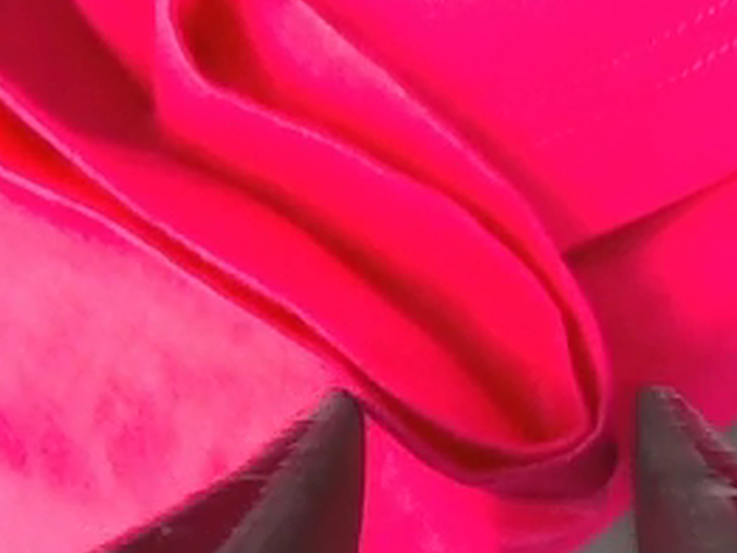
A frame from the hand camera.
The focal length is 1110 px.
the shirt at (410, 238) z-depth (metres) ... 0.160
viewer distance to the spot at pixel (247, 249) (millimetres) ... 157
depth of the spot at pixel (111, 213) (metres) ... 0.162
